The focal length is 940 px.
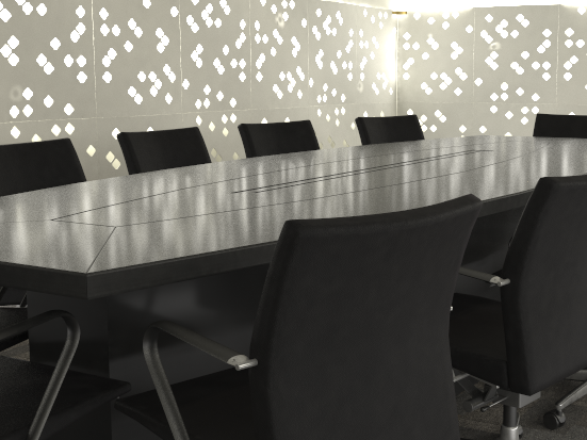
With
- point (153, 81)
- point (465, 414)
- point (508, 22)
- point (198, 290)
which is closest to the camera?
point (198, 290)

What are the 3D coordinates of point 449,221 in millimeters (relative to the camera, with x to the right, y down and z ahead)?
(244, 2, 1471)

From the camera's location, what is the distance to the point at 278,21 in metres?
5.52

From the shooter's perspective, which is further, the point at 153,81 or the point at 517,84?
the point at 517,84

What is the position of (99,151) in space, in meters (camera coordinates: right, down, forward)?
(-0.88, -0.31, 4.40)

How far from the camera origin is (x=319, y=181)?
8.72 ft

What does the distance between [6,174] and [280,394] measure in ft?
5.43

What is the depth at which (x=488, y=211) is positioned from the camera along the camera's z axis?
224cm

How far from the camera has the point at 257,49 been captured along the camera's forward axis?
535 cm

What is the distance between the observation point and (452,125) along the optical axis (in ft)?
21.6

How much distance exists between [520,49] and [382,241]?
17.1ft

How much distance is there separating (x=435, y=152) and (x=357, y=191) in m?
1.23

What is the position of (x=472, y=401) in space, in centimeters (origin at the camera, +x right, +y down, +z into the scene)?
(39, 40, 205)

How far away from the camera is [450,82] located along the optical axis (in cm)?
672

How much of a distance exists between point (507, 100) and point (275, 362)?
5.33 meters

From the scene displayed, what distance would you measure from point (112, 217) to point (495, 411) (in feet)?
4.23

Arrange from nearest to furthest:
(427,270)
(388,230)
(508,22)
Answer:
(388,230) → (427,270) → (508,22)

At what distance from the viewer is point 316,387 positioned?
1410 millimetres

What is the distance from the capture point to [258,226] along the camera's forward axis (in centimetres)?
187

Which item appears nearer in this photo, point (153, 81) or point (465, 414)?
point (465, 414)

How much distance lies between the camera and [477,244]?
2854 mm

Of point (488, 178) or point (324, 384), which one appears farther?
point (488, 178)

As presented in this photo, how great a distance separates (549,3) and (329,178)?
409 cm
